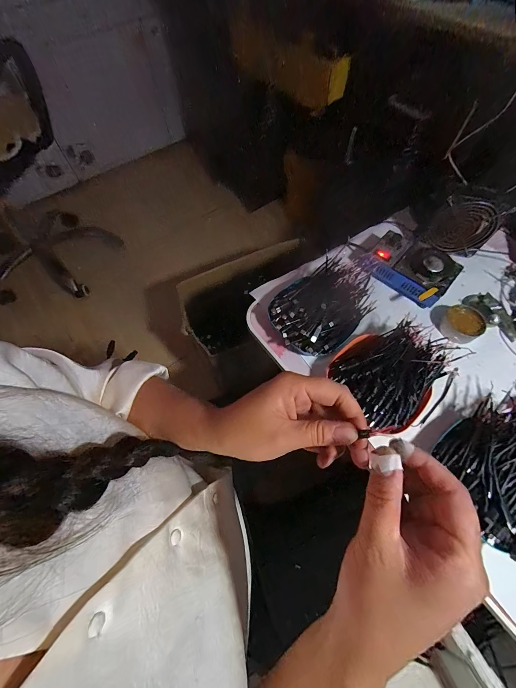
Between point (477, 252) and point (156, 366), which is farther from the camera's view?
point (477, 252)

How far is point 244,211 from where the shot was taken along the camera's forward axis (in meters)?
1.152

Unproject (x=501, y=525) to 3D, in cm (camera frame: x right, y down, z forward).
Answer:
(28.2, 21.0, 31.8)

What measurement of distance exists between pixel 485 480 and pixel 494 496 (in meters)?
0.020

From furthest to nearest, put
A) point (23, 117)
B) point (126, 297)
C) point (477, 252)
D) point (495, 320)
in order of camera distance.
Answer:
point (126, 297) > point (23, 117) > point (477, 252) > point (495, 320)

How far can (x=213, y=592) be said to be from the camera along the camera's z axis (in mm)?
229

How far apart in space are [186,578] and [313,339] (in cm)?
31.6

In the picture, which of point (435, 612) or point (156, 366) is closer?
point (435, 612)

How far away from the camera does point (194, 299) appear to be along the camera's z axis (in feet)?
2.777

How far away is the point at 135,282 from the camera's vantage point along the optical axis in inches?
51.92

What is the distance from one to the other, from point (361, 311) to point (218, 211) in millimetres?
931

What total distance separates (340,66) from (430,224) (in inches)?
17.06

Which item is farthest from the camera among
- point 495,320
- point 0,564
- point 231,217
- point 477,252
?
point 231,217

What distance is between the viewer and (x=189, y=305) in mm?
851

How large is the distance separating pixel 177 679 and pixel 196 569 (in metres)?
0.059

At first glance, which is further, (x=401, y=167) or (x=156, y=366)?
(x=401, y=167)

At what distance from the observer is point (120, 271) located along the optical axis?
1244mm

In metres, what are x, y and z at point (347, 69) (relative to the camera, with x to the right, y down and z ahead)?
(0.206, -0.631, 0.632)

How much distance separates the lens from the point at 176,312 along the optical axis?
1.306m

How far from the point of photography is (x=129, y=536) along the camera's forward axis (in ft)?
0.675

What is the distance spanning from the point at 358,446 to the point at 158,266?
1.299 metres

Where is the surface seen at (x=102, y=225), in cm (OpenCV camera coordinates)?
(-62.8, -47.7, 110.7)

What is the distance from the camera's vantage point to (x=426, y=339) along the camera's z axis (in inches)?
15.97
